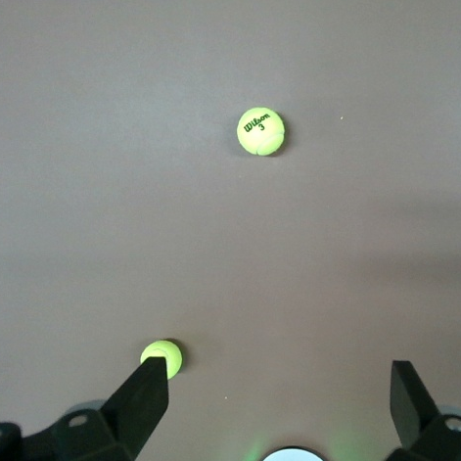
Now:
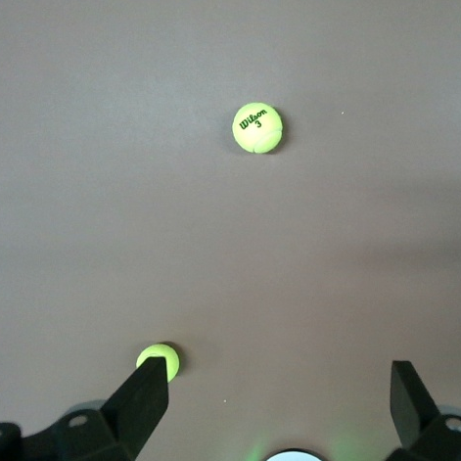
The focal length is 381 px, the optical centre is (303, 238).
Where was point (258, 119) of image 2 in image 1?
[262, 123]
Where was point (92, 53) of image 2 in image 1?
[104, 60]
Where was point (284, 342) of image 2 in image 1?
[284, 339]
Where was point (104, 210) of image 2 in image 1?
[112, 210]
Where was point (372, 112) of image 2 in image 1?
[370, 116]
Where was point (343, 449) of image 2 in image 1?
[341, 447]
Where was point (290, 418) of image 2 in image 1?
[289, 416]
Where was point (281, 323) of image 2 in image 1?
[282, 321]
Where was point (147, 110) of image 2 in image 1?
[155, 114]
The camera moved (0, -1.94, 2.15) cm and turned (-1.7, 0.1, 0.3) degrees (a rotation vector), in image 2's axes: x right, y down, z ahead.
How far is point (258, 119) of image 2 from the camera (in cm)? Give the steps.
In image 1: (262, 123)
Lens distortion: small
With the camera's turn undone = (262, 123) rotated by (1.7, -0.1, -0.3) degrees = (260, 111)
Disparity in y = 111 − 119 = -8 px, too small to triangulate
Depth ≈ 50.7 cm
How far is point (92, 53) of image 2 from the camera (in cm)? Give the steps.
In image 1: (104, 60)
Lens distortion: small
With the camera's turn undone = (104, 60) rotated by (1.7, -0.1, -0.3) degrees = (99, 47)
Disparity in x = 99 − 92 = 7 px, too small to triangulate
Depth ≈ 54.9 cm
